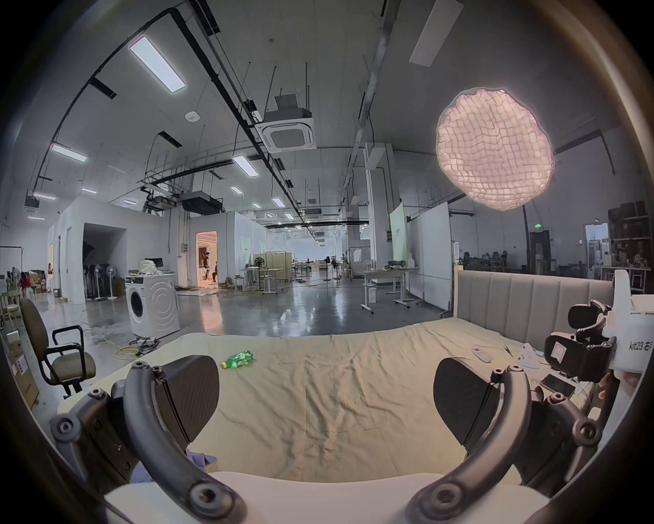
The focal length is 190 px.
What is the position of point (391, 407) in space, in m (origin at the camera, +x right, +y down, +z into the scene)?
(0.202, 0.458, 0.483)

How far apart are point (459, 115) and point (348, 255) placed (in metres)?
6.517

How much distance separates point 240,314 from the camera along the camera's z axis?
3.532 metres

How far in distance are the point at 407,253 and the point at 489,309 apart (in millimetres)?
3169

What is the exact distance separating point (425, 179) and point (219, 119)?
7.713 m

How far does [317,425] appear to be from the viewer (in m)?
0.429

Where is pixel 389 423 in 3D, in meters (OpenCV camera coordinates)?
(0.178, 0.460, 0.415)

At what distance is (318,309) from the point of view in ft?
12.541

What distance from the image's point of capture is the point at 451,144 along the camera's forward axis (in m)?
0.977

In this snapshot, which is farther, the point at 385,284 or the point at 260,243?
the point at 260,243

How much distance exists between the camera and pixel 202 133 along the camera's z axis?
4.284m

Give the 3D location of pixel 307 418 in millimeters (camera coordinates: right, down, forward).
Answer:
(-59, 468, 460)

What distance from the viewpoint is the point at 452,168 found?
3.664ft

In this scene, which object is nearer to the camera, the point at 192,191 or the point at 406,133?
the point at 406,133

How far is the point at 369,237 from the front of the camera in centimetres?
746.2

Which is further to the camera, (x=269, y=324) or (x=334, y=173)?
(x=334, y=173)

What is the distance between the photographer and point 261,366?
774mm

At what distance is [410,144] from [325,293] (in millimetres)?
5989

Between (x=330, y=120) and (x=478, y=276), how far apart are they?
5803 millimetres

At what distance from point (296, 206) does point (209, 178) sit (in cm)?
373.6

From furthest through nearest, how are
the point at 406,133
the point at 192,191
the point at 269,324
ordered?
the point at 192,191, the point at 406,133, the point at 269,324

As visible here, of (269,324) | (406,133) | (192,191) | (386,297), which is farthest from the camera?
(192,191)

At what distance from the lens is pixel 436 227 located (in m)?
3.025
